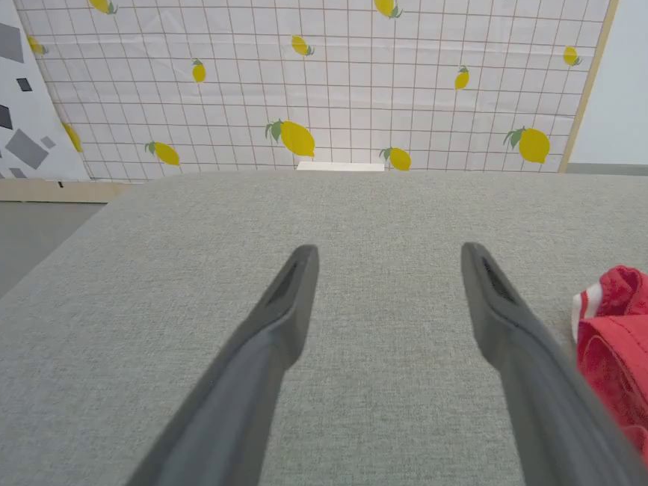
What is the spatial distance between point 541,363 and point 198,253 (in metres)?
0.276

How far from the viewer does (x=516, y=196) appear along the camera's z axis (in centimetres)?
33.7

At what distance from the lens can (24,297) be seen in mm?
295

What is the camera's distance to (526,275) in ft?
0.782

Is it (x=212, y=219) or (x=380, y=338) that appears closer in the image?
(x=380, y=338)

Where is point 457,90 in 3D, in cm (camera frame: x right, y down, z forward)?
(30.3, -34.9, 77.9)

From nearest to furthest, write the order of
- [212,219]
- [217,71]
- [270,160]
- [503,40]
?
1. [212,219]
2. [503,40]
3. [217,71]
4. [270,160]

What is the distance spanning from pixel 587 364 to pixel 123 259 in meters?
0.326

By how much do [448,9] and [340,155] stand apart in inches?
15.79

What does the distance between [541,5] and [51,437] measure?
938mm

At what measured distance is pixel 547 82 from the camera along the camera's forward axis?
2.418 feet

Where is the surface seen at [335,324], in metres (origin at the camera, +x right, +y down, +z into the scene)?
(0.008, 0.050, 0.226)

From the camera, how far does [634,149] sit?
95.3 cm

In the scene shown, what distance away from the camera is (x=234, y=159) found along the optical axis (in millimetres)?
963

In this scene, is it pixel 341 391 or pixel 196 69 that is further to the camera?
pixel 196 69

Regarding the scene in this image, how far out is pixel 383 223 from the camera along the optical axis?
30.9 cm

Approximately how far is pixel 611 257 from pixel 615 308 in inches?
3.86

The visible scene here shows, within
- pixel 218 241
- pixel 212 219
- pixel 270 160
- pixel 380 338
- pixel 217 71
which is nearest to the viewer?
pixel 380 338

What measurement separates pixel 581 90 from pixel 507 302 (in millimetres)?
923

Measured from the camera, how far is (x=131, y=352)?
23.1 cm

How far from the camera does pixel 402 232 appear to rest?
0.961ft

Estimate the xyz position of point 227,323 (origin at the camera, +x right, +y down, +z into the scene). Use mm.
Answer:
(-59, 50, 238)

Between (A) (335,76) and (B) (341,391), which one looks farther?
(A) (335,76)
